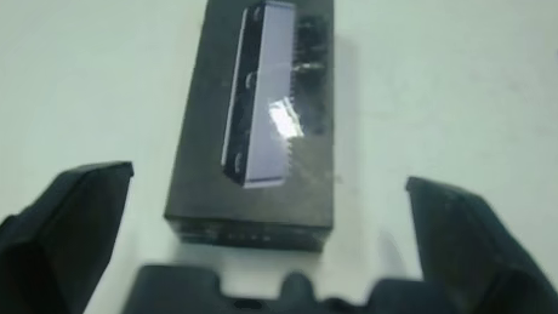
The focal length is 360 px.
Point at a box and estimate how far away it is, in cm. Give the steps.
Position in the image: (254, 166)
Edges: (186, 113), (332, 118)
Apparent size = √((332 − 186)² + (118 − 113)²) = 146 px
Actual size ≈ 5.4 cm
Distance from the camera = focal length × actual size / apparent size = 360 × 5.4 / 146 = 13.3 cm
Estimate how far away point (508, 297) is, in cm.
7.1
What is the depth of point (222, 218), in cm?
11.6
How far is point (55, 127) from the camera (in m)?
0.153
